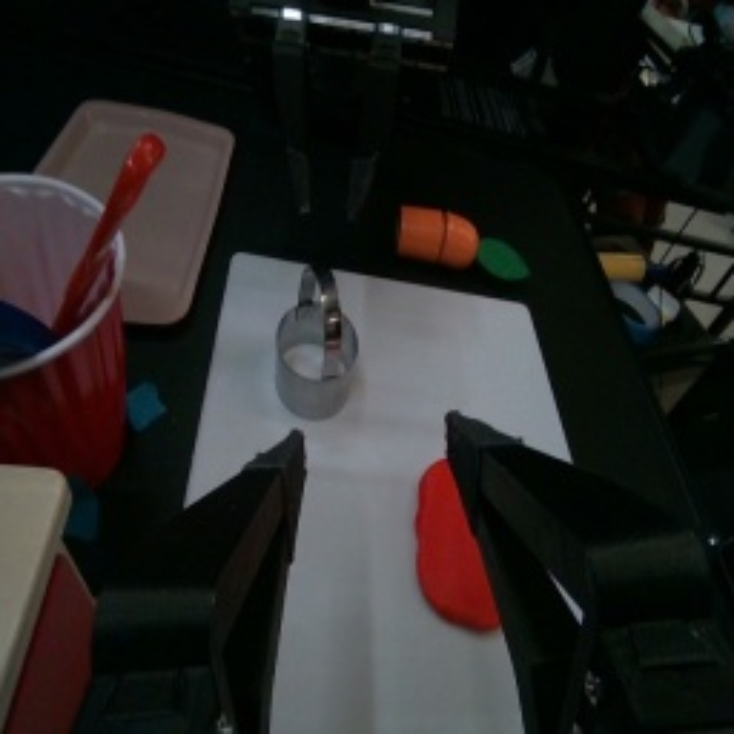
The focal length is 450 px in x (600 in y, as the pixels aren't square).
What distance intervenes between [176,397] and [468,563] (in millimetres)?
201

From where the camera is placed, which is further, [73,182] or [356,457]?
[73,182]

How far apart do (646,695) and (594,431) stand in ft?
1.069

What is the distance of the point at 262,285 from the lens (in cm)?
35.8

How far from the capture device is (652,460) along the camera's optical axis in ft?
1.173

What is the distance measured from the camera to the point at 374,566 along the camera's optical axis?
26.5cm

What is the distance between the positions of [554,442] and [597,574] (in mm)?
291

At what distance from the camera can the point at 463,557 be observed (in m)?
0.266

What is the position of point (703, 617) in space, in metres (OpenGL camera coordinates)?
(0.055, -0.030, -0.073)

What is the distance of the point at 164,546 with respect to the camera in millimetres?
82

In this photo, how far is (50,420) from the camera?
19.3 cm

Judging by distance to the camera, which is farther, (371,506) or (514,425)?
(514,425)

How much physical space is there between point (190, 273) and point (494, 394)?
245mm

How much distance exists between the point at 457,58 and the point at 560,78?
164 mm

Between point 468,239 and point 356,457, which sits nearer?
point 356,457

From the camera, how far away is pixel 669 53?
73.5cm

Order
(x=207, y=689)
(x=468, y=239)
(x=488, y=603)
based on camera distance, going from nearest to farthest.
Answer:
(x=207, y=689) < (x=488, y=603) < (x=468, y=239)

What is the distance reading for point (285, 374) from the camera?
29.3cm

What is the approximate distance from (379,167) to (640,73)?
50.6 cm

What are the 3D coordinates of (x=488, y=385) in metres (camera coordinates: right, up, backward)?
(0.094, -0.007, -0.357)

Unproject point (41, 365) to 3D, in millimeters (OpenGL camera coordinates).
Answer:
(-127, 2, -171)

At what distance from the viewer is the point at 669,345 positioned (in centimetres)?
70.2

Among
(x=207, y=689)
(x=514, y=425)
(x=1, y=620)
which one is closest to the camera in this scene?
(x=207, y=689)
